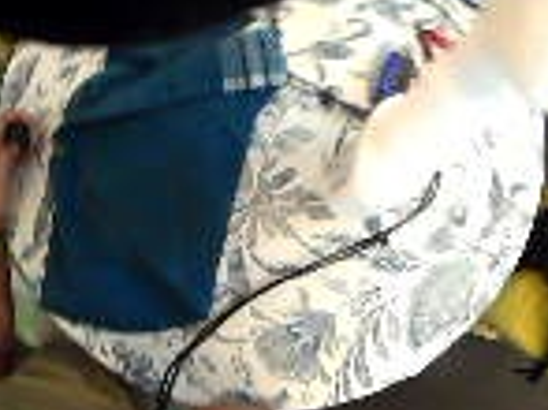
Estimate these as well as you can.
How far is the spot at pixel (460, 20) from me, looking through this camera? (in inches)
13.2 in
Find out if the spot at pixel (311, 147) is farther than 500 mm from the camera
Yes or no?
no
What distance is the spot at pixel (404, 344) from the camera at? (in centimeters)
27.4 cm
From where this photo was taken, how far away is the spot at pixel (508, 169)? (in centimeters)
29.2 cm
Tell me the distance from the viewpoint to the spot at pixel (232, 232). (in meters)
0.306 m
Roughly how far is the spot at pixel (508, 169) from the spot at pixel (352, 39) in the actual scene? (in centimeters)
29.1 cm
